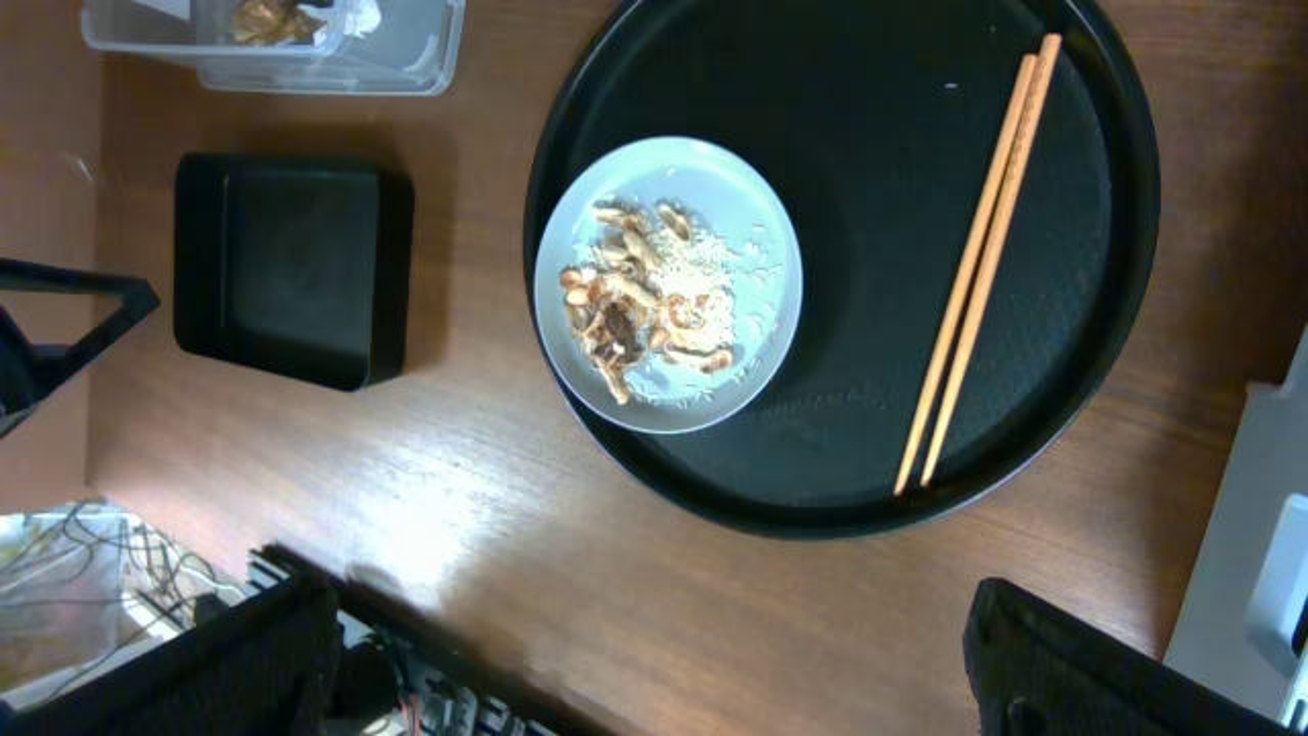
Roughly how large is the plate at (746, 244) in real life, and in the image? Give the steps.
Real size ≈ 18.8 cm
Edge pixels: (667, 138), (667, 434)
Size in pixels = 434 − 138 = 296 px
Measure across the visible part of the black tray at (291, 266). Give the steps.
Real size ≈ 19.6 cm
Edge pixels: (283, 375), (296, 159)
Size in pixels = √((296 − 283)² + (375 − 159)²) = 216 px
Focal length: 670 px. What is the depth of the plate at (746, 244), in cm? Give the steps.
Depth = focal length × real size ÷ size in pixels = 670 × 18.8 ÷ 296 = 42.6 cm
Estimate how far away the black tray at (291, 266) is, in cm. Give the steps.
Depth = focal length × real size ÷ size in pixels = 670 × 19.6 ÷ 216 = 60.8 cm
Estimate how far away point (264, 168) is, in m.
0.607
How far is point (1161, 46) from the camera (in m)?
0.320
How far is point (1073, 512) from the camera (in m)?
0.350
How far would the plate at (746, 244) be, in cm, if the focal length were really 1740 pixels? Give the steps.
Depth = focal length × real size ÷ size in pixels = 1740 × 18.8 ÷ 296 = 110.5 cm
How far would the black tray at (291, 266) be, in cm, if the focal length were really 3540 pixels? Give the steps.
Depth = focal length × real size ÷ size in pixels = 3540 × 19.6 ÷ 216 = 321.2 cm
